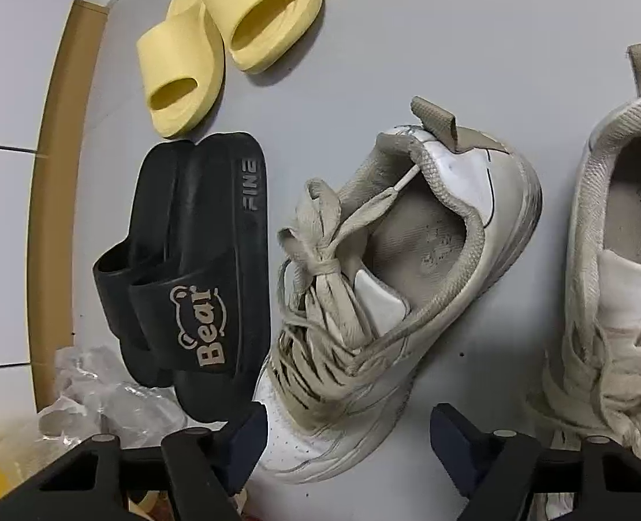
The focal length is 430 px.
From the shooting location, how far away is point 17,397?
55.4 cm

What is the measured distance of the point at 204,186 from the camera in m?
0.391

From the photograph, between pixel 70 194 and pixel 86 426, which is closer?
pixel 86 426

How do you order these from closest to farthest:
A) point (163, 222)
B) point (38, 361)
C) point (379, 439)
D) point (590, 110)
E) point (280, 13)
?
point (590, 110) < point (379, 439) < point (280, 13) < point (163, 222) < point (38, 361)

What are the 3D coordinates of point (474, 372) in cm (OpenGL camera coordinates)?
(10.2, -7.3, -26.3)

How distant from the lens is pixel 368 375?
0.200 m

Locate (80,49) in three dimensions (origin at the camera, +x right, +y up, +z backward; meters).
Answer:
(-0.482, 0.433, -0.684)

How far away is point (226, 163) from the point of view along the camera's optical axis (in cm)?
37.6

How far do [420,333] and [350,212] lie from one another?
0.065 m

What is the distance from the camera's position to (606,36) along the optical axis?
8.46 inches

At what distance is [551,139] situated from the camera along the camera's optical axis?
24.1cm

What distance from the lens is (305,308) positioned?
22.3cm

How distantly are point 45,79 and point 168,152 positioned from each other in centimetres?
44.6

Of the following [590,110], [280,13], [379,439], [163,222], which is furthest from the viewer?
[163,222]

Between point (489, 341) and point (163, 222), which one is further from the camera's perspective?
point (163, 222)

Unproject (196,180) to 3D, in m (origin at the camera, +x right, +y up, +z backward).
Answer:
(-0.121, 0.079, -0.400)

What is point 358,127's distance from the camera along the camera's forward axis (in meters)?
0.331

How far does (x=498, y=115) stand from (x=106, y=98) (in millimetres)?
655

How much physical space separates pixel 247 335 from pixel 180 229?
13.3 cm

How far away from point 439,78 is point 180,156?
276 mm

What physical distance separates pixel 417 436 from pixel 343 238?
0.577ft

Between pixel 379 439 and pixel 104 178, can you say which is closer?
pixel 379 439

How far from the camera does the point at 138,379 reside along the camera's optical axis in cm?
45.5
